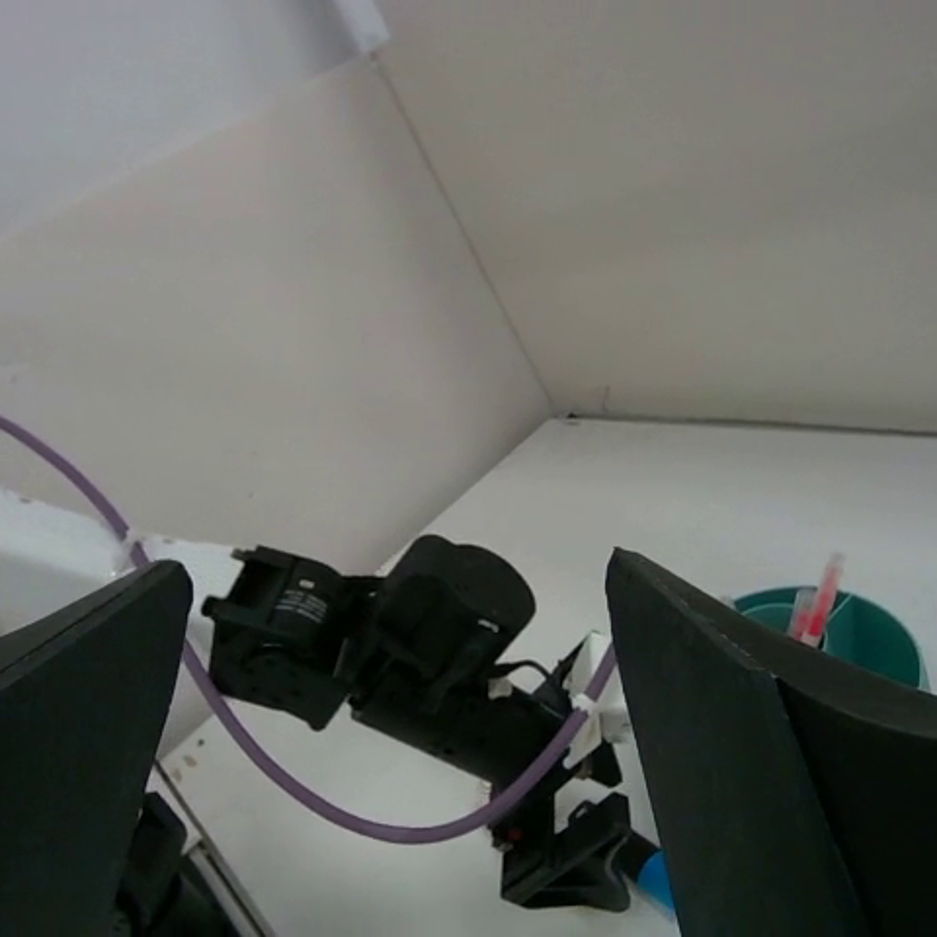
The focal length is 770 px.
[request] find the forward offset of the round teal plastic organizer at (863, 635) from the fingertips along the gripper's pointing direction
Answer in millimeters. Write numbers in words.
[reply] one hundred forty-eight millimetres
[request] what's the side-to-side gap from the fingers to the round teal plastic organizer at (863, 635)
Answer in millimeters. Write numbers in words.
[reply] right by two hundred eighty-two millimetres
